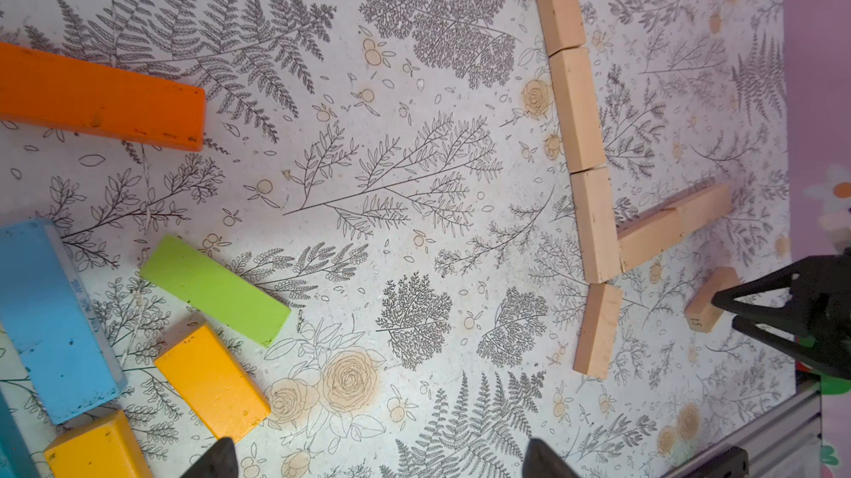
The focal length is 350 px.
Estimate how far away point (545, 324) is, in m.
0.291
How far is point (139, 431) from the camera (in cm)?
18.7
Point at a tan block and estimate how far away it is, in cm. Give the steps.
Location: (593, 353)
Opposite edges: (589, 375), (608, 284)
Size in the image = sqrt((608 - 589)^2 + (375 - 284)^2) = 93 px
True size ≈ 7.4 cm
Depth = focal length * true size / size in the image = 350 * 7.4 / 93 = 27.8 cm
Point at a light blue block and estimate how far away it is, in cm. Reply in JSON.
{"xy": [21, 261], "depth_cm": 15.6}
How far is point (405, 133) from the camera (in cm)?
23.8
